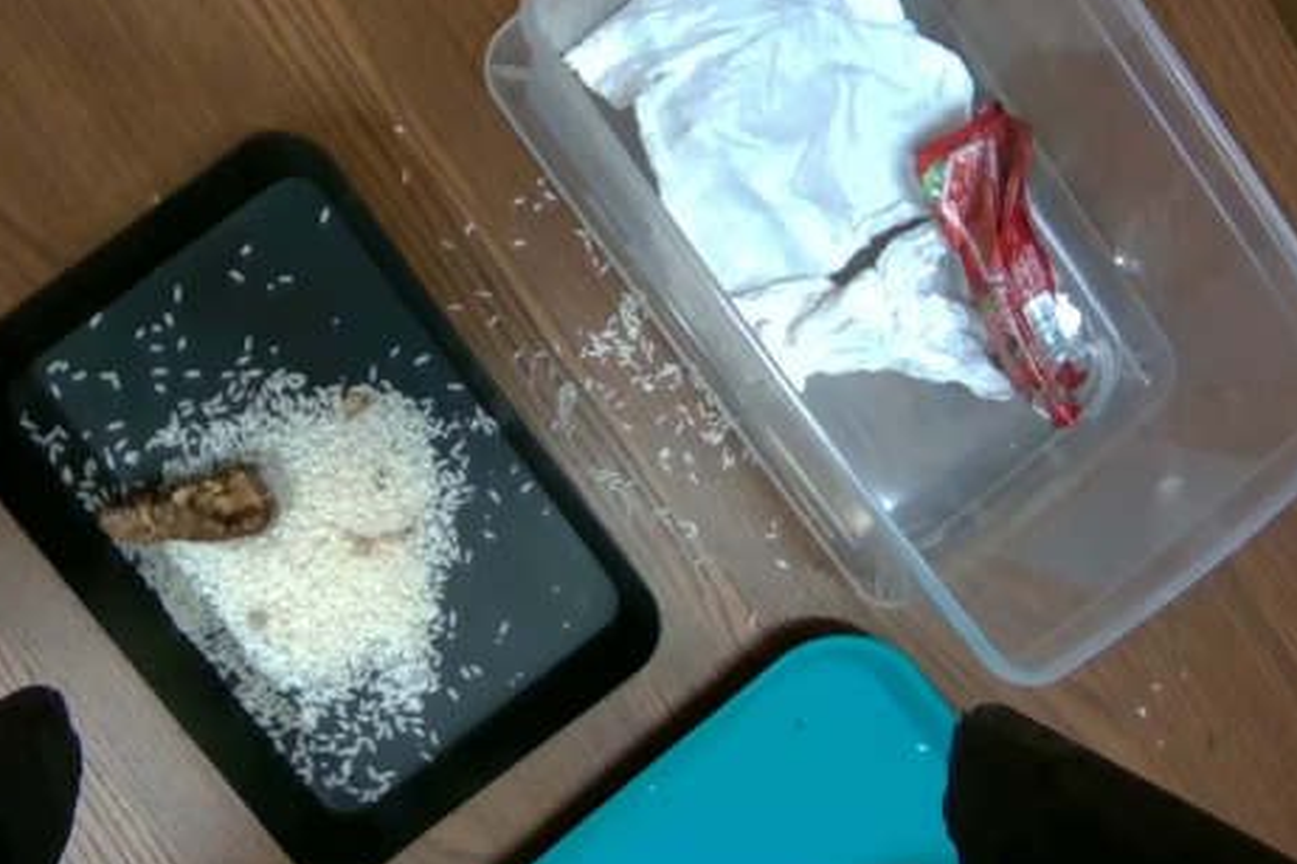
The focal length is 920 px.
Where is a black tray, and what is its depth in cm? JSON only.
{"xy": [550, 600], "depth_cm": 41.5}
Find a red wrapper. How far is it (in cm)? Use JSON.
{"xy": [974, 161], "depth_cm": 38.1}
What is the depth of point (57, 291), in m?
0.386
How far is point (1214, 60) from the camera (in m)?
0.432
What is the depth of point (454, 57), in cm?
40.3
